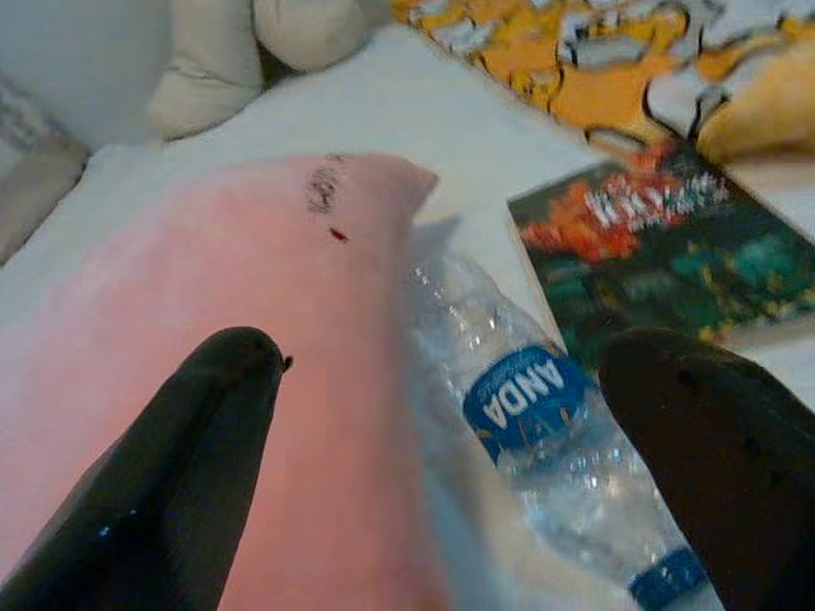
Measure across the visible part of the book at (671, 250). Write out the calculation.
Real span ≈ 13.8 cm
Endpoints: (546, 294), (775, 214)
Apparent span = √((775 − 546)² + (294 − 214)²) = 243 px
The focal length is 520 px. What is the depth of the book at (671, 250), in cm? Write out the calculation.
Depth = focal length × real span / apparent span = 520 × 13.8 / 243 = 29.5 cm
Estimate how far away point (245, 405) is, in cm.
8.2
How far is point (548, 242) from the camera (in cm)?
36.1
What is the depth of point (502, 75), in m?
0.625
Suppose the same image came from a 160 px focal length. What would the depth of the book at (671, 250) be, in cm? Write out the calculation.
Depth = focal length × real span / apparent span = 160 × 13.8 / 243 = 9.1 cm
